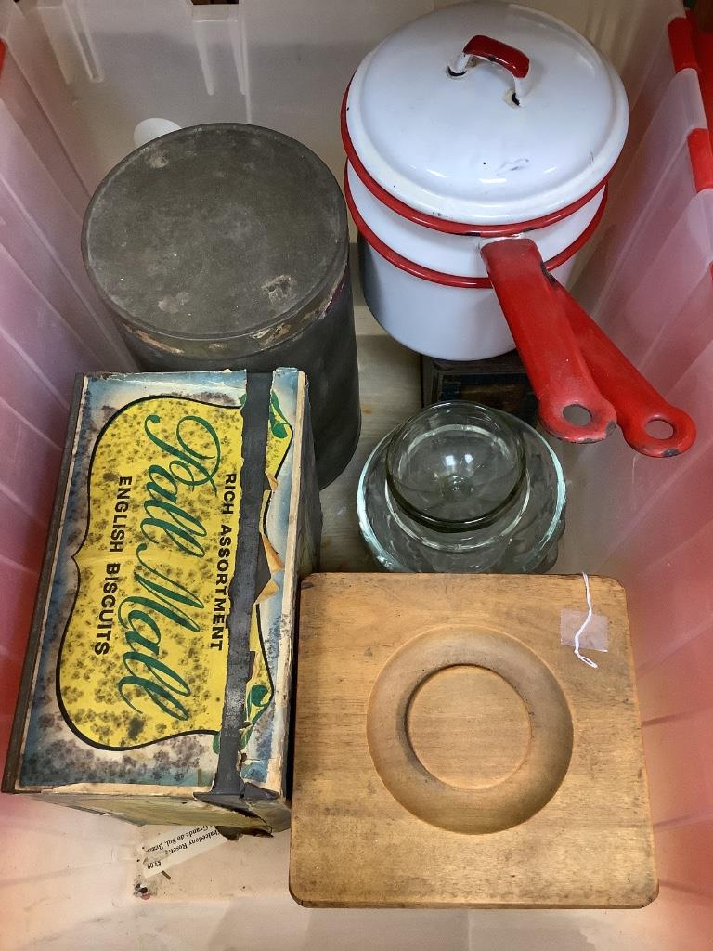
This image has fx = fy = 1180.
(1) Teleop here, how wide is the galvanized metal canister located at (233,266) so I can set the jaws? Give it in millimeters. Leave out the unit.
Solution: 151
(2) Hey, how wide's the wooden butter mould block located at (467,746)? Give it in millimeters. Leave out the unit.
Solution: 206
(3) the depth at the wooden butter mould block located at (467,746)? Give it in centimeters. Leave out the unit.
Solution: 66.1
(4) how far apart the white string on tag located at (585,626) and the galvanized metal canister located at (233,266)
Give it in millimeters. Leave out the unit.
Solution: 285
